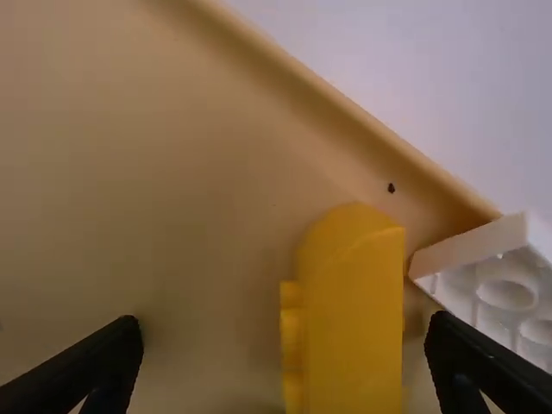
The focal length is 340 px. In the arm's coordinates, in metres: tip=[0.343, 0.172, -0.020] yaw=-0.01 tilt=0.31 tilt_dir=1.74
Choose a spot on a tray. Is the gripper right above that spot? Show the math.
Tray: at (173, 151)
Going straight down, the gripper lands at: (285, 332)
Gap right in the image ≈ -0.031 m
Gap up in the image ≈ 0.051 m
Image right, in the arm's axes = (cos(yaw), sin(yaw)) = (cos(-0.01), sin(-0.01)) = (1.000, -0.010)
Image up, in the arm's axes = (-sin(yaw), cos(yaw)) = (0.010, 1.000)
Move = gap right · image right + gap up · image up = -0.031 · (1.000, -0.010) + 0.051 · (0.010, 1.000) = (-0.030, 0.051) m
New position = tip + move = (0.343, 0.172) + (-0.030, 0.051) = (0.313, 0.223) m
Distance to move = √((-0.030)² + 0.051²) = 0.059 m
Lined up (within 0.02 m)? 0.059 ≥ 0.02, so no
